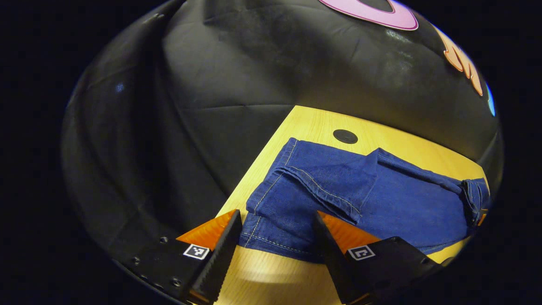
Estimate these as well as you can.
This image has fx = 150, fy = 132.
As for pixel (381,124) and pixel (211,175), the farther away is pixel (211,175).
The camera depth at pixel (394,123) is 13 in.
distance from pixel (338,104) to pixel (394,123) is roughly 8 in
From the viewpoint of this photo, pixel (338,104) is 15 in away.
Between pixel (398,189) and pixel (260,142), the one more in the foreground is pixel (398,189).
